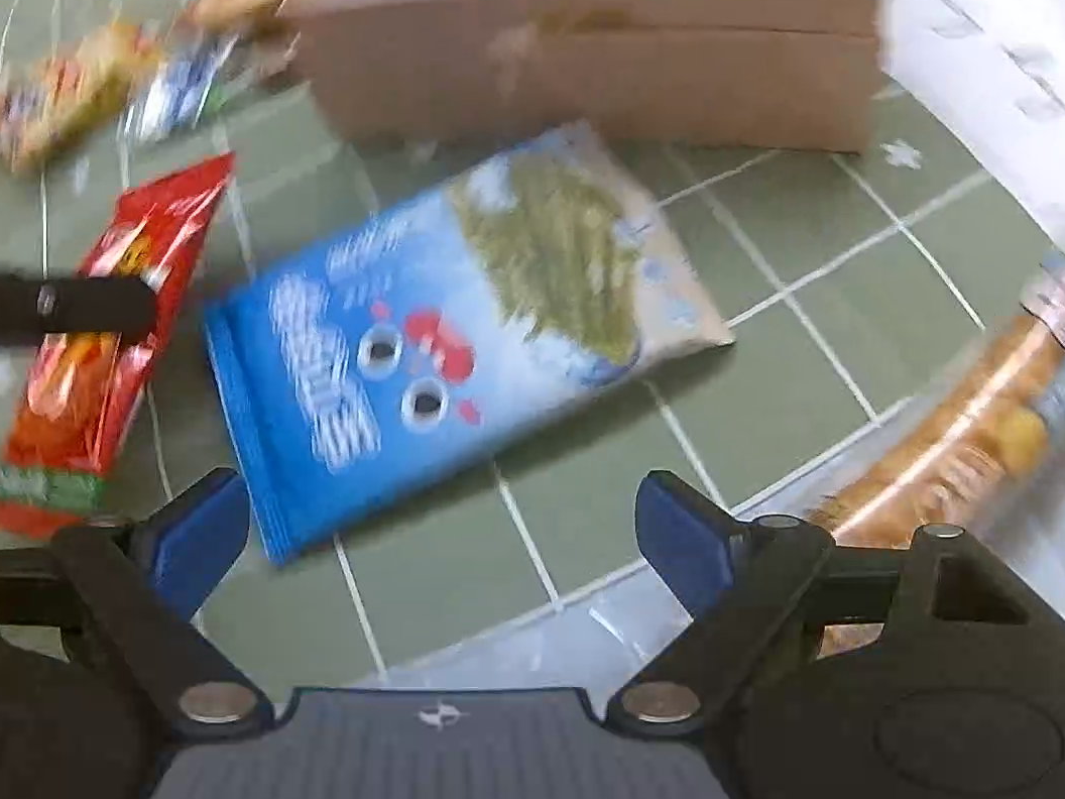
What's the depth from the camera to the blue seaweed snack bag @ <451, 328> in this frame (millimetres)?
~224 millimetres.
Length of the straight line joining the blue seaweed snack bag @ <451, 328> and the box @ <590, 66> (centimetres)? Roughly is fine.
~10 centimetres.
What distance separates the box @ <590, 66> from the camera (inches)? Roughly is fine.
~9 inches.
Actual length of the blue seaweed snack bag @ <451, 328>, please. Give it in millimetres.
~152 millimetres.
